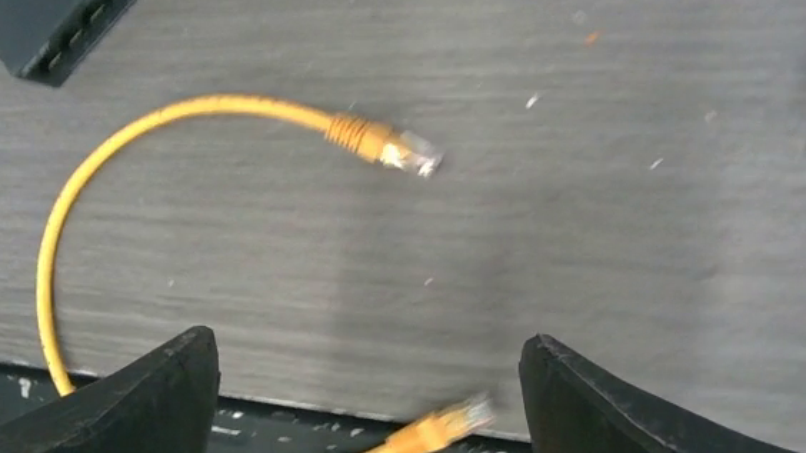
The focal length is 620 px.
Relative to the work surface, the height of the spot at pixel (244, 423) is 0 cm.
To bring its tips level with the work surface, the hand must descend 9 cm.
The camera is 24 cm above the work surface.
